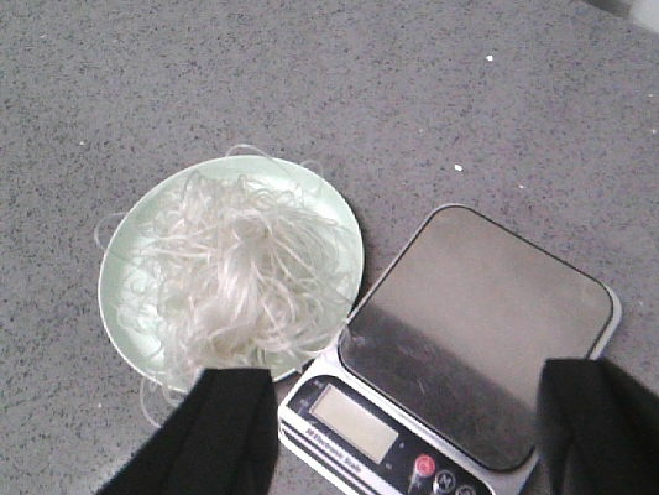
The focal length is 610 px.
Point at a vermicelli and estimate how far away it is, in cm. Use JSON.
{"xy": [241, 270], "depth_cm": 37.3}
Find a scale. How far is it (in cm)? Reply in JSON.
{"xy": [484, 319], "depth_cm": 39.0}
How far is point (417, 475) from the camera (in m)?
0.362
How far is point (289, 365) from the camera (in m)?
0.390
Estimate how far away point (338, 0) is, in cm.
56.8
